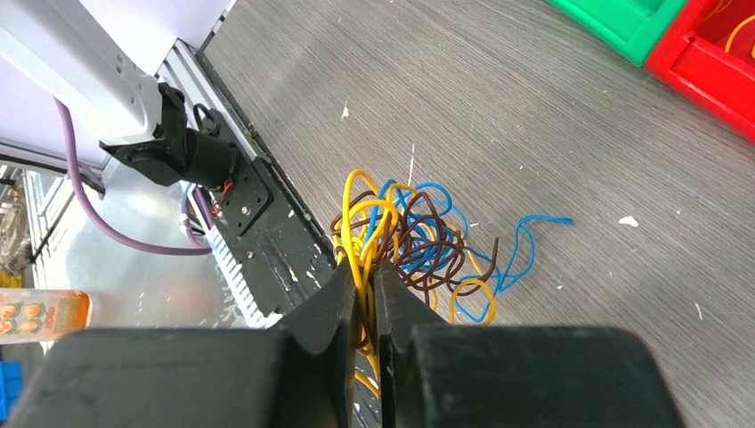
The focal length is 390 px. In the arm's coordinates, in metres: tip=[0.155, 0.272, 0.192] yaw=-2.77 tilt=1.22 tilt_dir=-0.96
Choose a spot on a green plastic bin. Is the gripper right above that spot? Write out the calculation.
Green plastic bin: at (630, 22)
Spot straight below the gripper: (490, 296)
Error right in the picture ≈ 0.116 m
Error up in the picture ≈ 0.162 m
Picture right, in the arm's axes = (cos(yaw), sin(yaw)) = (cos(-2.77), sin(-2.77)) = (-0.932, -0.363)
Picture up, in the arm's axes = (-sin(yaw), cos(yaw)) = (0.363, -0.932)
Move = error right × picture right + error up × picture up = 0.116 × (-0.932, -0.363) + 0.162 × (0.363, -0.932) = (-0.049, -0.193) m
Goal = tip + move = (0.155, 0.272) + (-0.049, -0.193) = (0.106, 0.079) m
Distance to move = √((-0.049)² + (-0.193)²) = 0.199 m
Lined up (within 0.02 m)? 0.199 ≥ 0.02, so no
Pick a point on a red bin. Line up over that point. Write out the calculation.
Red bin: at (701, 60)
Spot straight below the gripper: (490, 296)
Error right in the picture ≈ 0.142 m
Error up in the picture ≈ 0.122 m
Picture right, in the arm's axes = (cos(yaw), sin(yaw)) = (cos(-2.77), sin(-2.77)) = (-0.932, -0.363)
Picture up, in the arm's axes = (-sin(yaw), cos(yaw)) = (0.363, -0.932)
Move = error right × picture right + error up × picture up = 0.142 × (-0.932, -0.363) + 0.122 × (0.363, -0.932) = (-0.088, -0.165) m
Goal = tip + move = (0.155, 0.272) + (-0.088, -0.165) = (0.067, 0.107) m
Distance to move = √((-0.088)² + (-0.165)²) = 0.187 m
Lined up to begin with (within 0.02 m)? 0.187 ≥ 0.02, so no
